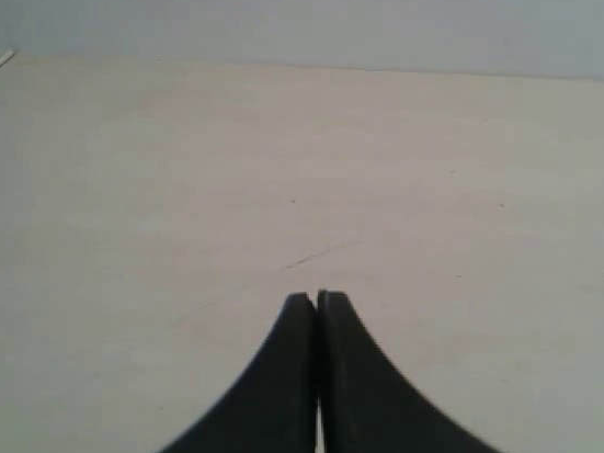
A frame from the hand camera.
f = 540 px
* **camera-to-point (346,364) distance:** 9 cm
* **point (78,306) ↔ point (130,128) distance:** 23 cm
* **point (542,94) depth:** 60 cm
